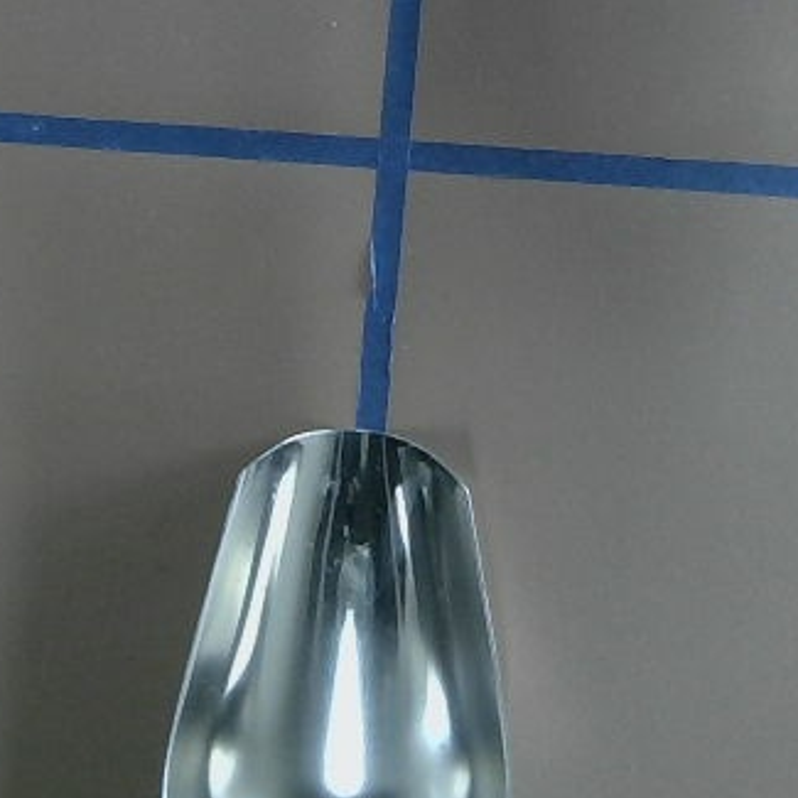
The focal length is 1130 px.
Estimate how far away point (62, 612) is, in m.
0.367
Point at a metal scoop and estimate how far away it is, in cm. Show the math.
Position in the image: (337, 732)
Edges: (195, 644), (492, 644)
Apparent span = 492 - 195 = 297 px
True span ≈ 9.0 cm
Depth = focal length * true span / apparent span = 1130 * 9.0 / 297 = 34.2 cm
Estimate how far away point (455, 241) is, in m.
0.368
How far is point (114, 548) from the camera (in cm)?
36.8
